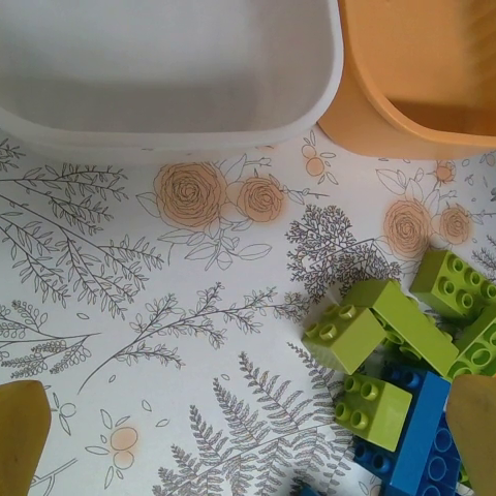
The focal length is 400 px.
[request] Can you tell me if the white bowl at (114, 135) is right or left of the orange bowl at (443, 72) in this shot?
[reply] left
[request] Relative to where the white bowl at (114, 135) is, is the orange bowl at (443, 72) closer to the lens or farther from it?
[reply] farther
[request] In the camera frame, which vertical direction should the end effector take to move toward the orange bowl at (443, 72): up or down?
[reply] up
